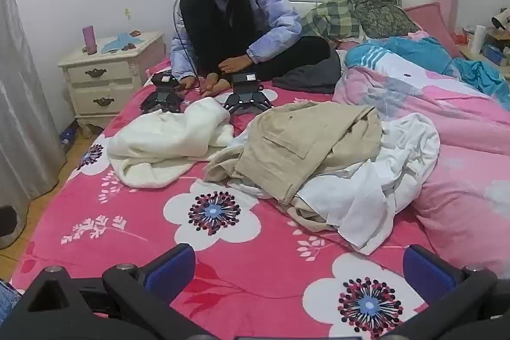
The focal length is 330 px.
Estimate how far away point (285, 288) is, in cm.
58.7
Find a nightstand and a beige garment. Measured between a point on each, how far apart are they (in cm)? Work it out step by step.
Nightstand: pixel (100, 81), depth ≈ 150.1 cm
Beige garment: pixel (295, 142), depth ≈ 71.3 cm
Gap in the image plane ≈ 115.5 cm
Depth gap = 150.1 − 71.3 = 78.8 cm
Distance = √(gap in the image plane² + depth gap²) = √(115.5² + 78.8²) = 139.8 cm
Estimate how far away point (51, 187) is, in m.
1.413
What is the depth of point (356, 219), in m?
0.632
